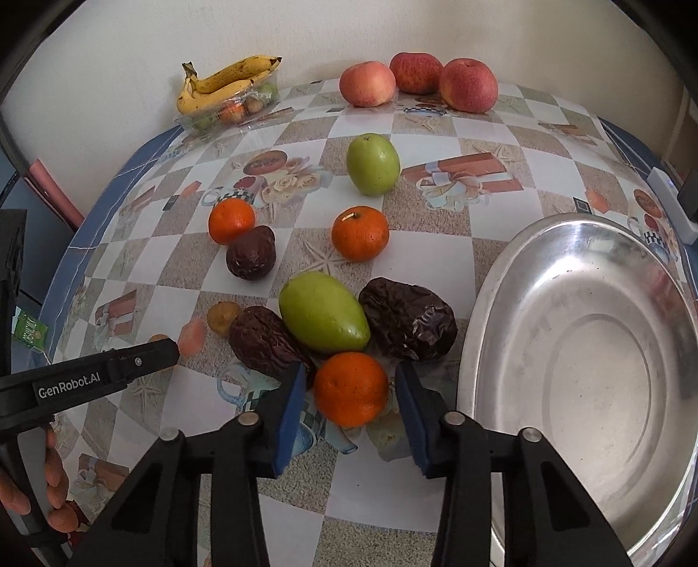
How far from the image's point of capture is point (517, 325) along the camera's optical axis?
0.133 metres

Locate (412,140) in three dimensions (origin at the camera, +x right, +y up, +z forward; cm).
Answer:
(6.2, 15.4, 21.9)

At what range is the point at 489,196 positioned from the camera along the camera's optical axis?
0.179 m

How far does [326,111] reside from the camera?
28.9cm

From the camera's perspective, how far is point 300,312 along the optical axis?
5.24 inches

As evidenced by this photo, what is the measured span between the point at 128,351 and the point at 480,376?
0.614ft

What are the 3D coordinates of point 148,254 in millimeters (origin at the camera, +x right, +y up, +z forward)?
(-222, 51, 235)

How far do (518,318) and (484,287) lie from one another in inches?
1.63

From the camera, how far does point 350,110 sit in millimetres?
281

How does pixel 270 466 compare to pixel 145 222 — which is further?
pixel 145 222

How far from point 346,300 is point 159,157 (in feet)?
1.746

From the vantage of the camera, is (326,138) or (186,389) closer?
(186,389)

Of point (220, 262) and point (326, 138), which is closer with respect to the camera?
point (220, 262)

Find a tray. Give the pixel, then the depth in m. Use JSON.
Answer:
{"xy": [204, 122], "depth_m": 0.349}

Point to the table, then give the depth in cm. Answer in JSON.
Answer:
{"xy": [436, 130], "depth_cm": 22.3}

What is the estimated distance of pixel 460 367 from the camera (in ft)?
0.340

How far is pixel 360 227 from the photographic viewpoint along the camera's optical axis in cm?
15.4

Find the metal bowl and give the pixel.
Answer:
(580,362)

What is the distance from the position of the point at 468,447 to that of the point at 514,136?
0.969 feet

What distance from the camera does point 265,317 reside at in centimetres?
14.2
